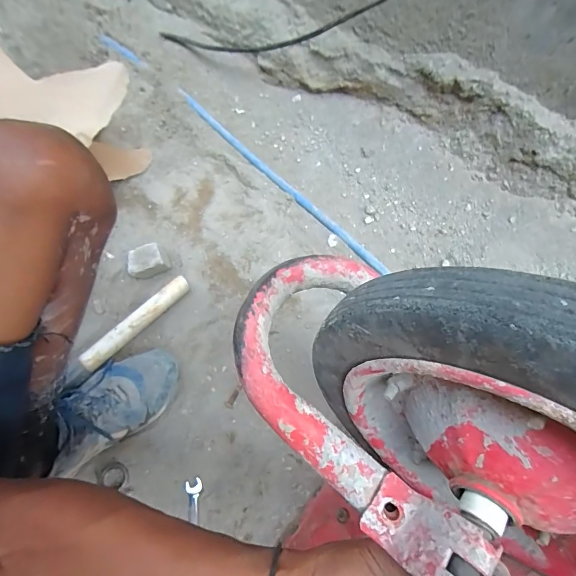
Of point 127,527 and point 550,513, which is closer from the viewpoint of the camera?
point 550,513

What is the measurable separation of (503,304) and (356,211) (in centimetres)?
64.9

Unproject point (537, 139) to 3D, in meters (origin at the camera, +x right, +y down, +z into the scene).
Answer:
(0.436, -0.260, 0.644)

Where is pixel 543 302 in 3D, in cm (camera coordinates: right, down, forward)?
(10.8, 0.6, 15.6)

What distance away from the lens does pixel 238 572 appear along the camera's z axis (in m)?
0.281

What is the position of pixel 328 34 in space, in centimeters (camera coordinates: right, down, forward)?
(7.9, -50.0, 72.4)

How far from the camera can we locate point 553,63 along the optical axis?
0.573 metres

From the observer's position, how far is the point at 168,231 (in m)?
0.729

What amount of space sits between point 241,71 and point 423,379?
2.835 feet

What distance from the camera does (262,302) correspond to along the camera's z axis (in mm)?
293

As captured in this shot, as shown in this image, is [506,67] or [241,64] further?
[241,64]

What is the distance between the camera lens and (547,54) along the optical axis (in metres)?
0.571

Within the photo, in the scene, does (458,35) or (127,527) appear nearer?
(127,527)

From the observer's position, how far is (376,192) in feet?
2.605

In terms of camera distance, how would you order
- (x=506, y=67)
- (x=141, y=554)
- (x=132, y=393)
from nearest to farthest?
(x=141, y=554)
(x=132, y=393)
(x=506, y=67)

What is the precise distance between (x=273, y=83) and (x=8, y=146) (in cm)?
72.7

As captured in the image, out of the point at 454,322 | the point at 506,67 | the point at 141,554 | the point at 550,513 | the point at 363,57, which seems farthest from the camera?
the point at 363,57

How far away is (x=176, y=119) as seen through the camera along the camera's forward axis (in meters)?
0.836

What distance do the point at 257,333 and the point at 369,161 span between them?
0.634 m

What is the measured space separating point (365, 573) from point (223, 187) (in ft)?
2.280

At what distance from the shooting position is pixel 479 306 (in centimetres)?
16.6

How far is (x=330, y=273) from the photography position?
324mm

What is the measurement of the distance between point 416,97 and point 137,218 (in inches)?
23.72
